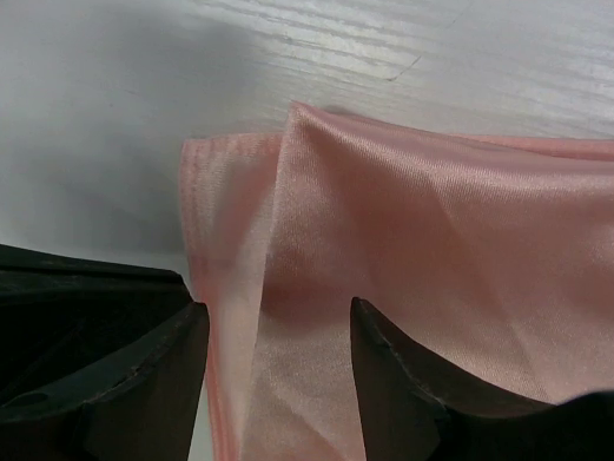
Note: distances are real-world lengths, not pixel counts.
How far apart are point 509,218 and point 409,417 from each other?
104 mm

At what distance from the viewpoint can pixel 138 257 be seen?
0.654 feet

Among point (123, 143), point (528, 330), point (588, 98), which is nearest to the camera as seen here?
point (588, 98)

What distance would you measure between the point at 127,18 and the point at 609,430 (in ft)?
0.619

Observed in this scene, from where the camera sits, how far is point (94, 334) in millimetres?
145

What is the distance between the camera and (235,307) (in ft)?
0.631

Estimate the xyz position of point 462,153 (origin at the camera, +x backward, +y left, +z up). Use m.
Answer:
(-0.153, -0.050, 0.025)

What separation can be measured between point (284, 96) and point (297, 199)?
3.7 centimetres

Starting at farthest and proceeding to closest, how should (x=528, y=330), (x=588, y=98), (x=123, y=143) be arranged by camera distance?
(x=123, y=143) → (x=528, y=330) → (x=588, y=98)

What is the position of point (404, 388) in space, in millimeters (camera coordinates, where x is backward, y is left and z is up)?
(-79, -17, -27)

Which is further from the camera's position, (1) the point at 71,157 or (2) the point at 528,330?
(1) the point at 71,157

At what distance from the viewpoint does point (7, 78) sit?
0.193m

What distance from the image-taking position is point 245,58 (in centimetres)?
16.4

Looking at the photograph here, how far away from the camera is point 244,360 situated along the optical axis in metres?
0.198

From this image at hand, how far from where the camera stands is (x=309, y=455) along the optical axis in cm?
20.2

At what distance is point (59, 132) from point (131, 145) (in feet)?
0.115

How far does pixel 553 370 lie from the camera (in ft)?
0.535

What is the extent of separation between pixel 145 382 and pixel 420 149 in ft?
0.372

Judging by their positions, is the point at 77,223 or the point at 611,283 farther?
the point at 77,223

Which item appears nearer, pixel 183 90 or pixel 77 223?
pixel 183 90

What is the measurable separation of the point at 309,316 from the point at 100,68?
0.413ft

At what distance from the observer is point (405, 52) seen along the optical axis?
150 mm

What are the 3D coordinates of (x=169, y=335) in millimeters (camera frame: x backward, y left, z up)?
(-110, 33, -25)
